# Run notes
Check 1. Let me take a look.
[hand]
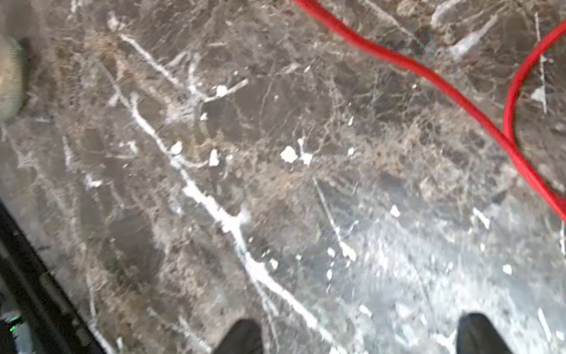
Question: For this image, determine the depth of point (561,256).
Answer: 14.9 cm

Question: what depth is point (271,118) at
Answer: 24.3 cm

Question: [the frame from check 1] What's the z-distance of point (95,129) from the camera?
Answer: 38.5 cm

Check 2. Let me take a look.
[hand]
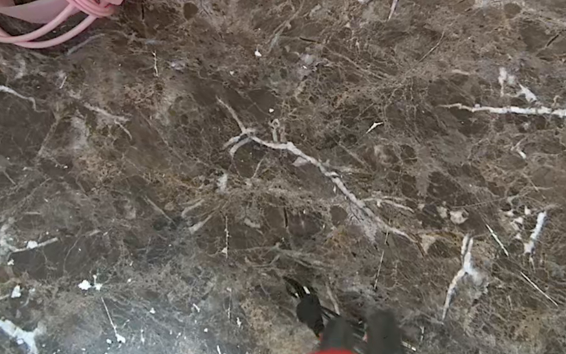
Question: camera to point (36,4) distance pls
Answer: 42.8 cm

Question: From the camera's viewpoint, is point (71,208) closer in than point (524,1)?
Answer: No

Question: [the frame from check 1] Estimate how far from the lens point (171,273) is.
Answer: 32.8 cm

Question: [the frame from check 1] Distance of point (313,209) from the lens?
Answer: 23.0 cm

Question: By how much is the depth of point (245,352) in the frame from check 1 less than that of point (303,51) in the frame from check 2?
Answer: 33.6 cm

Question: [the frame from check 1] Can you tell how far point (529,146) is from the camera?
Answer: 15.0 cm

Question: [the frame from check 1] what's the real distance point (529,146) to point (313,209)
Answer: 11.2 cm

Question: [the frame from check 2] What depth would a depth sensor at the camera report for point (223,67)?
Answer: 44.5 cm

